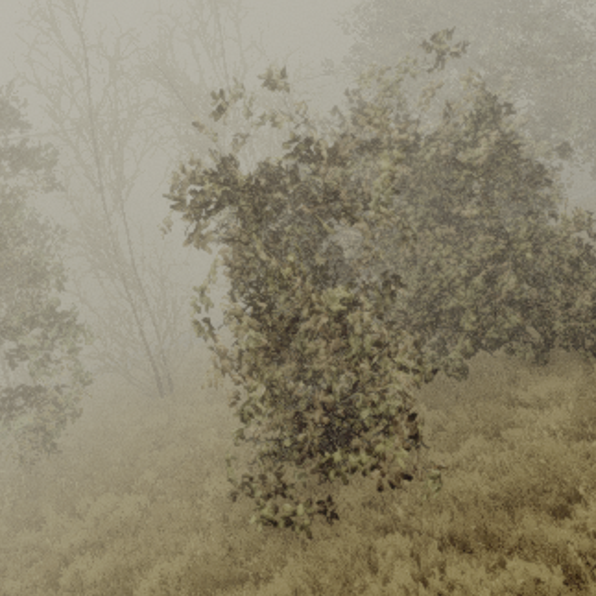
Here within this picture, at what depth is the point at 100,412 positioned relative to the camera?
1916cm

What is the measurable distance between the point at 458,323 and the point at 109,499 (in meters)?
7.04

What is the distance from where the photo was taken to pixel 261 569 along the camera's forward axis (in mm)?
7806

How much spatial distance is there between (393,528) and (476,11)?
2054 centimetres

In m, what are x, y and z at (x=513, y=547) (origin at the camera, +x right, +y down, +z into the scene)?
(2.05, 2.33, 6.74)

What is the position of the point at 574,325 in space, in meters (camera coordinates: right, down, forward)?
(4.65, 0.30, 11.09)

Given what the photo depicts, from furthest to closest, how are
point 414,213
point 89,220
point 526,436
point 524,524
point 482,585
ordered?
point 89,220
point 414,213
point 526,436
point 524,524
point 482,585

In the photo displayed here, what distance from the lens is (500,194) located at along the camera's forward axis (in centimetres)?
1108

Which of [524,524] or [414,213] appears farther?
[414,213]

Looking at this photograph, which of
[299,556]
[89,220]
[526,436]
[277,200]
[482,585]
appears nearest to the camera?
[482,585]

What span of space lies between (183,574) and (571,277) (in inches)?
324

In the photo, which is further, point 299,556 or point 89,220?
point 89,220

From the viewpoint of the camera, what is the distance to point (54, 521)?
35.7 ft

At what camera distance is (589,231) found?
11.3 m

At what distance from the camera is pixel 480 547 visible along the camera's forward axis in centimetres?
689

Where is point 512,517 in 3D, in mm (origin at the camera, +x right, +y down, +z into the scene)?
(2406, 2412, 7892)

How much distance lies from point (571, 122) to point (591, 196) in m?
21.9

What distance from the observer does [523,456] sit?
346 inches

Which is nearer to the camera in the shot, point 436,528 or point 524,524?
point 524,524

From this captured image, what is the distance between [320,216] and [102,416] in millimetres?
13733

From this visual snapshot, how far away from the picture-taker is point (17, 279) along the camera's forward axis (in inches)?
556

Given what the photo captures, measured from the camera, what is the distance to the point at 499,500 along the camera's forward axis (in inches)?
311
